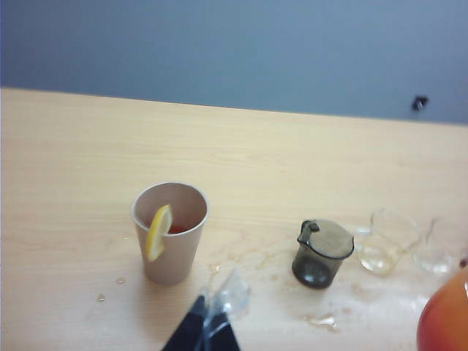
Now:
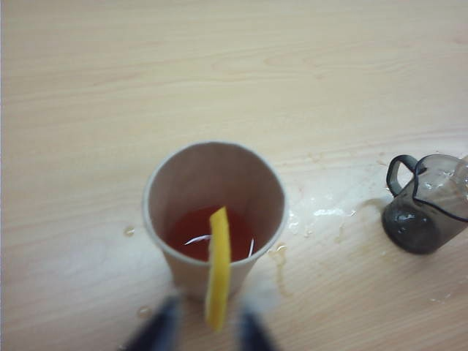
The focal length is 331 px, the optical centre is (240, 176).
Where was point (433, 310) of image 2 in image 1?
[308, 322]
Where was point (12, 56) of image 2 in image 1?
[87, 130]
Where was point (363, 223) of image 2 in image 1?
[279, 262]
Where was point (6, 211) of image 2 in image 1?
[59, 213]
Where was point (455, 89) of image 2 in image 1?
[384, 194]
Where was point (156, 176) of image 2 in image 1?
[144, 193]
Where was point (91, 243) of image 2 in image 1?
[102, 239]
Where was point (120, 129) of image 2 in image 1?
[139, 180]
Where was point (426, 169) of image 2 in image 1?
[319, 228]
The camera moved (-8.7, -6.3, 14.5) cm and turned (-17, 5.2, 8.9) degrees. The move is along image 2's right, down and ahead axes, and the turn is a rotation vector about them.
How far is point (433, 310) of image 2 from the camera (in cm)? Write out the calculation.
Match in image 1: (308, 322)
Lens distortion: small
Corrected for the turn = (308, 322) rotated by (17, -5.2, -8.9) degrees = (286, 206)
Shift in x = 286 - 433 = -147 px
Pixels from centre = 286 - 240 = 46 px
Depth = (focal length · move right - pixels from centre · move ahead) / shift = (331 · (-8.7) - 46 · 14.5) / (-147) = (-2879.7 - 667) / (-147) = -3546.7 / (-147) = 24.1 cm
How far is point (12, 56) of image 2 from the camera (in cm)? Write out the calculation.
Match in image 1: (87, 130)
Lens distortion: small
Corrected for the turn = (87, 130) rotated by (17, -5.2, -8.9) degrees = (20, 49)
Shift in x = 20 - 12 = 8 px, too small to triangulate
Depth by eye ≈ 35.6 cm
